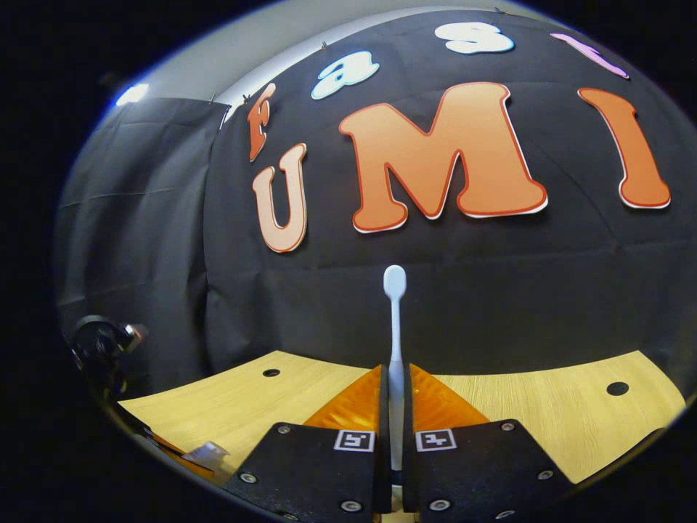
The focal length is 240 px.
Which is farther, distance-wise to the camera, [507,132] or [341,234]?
[341,234]

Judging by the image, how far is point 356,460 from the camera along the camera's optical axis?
4.8cm

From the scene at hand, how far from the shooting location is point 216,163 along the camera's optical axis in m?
0.710

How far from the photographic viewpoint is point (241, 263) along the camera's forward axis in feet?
2.135

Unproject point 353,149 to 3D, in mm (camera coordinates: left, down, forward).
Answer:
(-3, -261, 443)

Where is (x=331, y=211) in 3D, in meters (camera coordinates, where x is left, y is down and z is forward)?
(0.038, -0.122, 0.499)

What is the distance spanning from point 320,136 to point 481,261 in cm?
45.6

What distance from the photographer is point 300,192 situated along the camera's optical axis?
536mm

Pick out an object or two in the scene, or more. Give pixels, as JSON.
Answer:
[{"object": "white toothbrush", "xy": [395, 327]}, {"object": "black cloth wall", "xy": [143, 240]}]

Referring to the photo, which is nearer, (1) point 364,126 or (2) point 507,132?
(2) point 507,132

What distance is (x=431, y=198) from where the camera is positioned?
1.244ft

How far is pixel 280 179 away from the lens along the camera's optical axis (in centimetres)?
56.7

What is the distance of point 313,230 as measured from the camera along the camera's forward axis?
534 mm

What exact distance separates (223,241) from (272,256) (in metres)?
0.200

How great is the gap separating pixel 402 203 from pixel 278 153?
0.388 m

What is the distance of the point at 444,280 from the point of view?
0.407 meters

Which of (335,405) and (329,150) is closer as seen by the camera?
(335,405)

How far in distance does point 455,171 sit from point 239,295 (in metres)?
0.657
